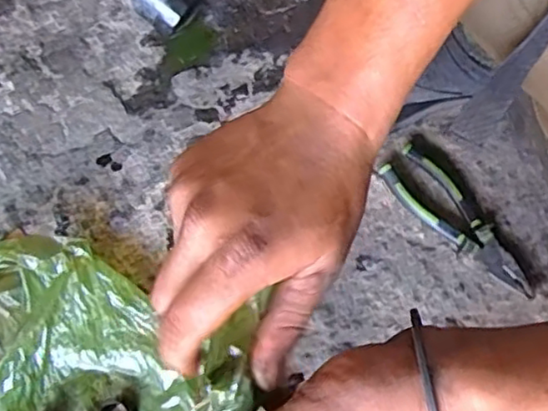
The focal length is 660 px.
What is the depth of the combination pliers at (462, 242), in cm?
65.6
